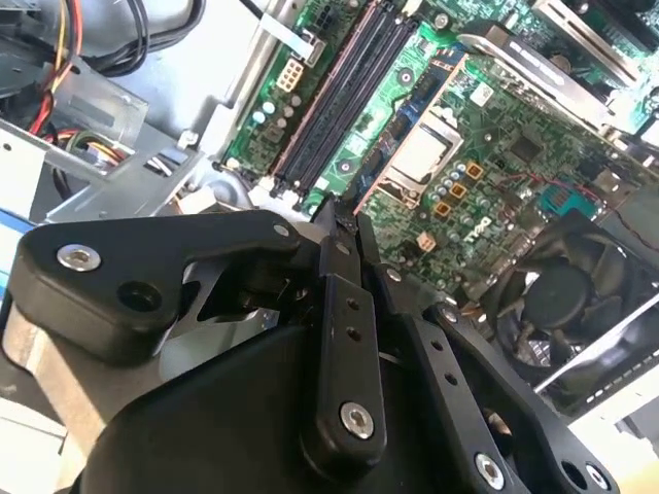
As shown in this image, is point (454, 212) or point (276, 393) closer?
point (276, 393)

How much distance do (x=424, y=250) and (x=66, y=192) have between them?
0.257 m

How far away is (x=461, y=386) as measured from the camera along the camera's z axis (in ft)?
0.270

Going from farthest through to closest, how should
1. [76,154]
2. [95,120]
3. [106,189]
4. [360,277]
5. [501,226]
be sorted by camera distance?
[501,226] → [76,154] → [95,120] → [106,189] → [360,277]

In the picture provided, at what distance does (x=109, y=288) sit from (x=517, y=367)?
24.6 cm

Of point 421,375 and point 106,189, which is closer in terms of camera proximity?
point 421,375

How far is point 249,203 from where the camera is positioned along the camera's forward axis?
335 mm

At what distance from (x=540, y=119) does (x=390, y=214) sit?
0.415 ft

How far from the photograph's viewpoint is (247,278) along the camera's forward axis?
106mm

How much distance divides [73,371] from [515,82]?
24.1 centimetres

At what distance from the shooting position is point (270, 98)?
28.3 cm

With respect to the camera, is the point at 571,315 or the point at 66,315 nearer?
the point at 66,315

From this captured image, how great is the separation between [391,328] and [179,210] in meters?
0.233

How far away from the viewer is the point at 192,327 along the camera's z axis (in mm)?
92

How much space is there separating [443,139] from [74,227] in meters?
0.265

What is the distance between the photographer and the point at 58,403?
0.212 feet

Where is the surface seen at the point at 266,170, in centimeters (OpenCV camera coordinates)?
(-4.8, -5.8, 31.2)

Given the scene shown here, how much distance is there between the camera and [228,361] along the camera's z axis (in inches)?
2.79

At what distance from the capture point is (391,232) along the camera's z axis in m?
0.336

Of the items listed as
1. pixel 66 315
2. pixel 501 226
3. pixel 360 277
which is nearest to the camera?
pixel 66 315

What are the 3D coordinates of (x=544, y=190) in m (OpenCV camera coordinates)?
(0.168, -0.043, 0.316)

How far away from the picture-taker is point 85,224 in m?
0.077

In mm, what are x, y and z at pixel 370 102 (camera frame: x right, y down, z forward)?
(29, -101, 285)
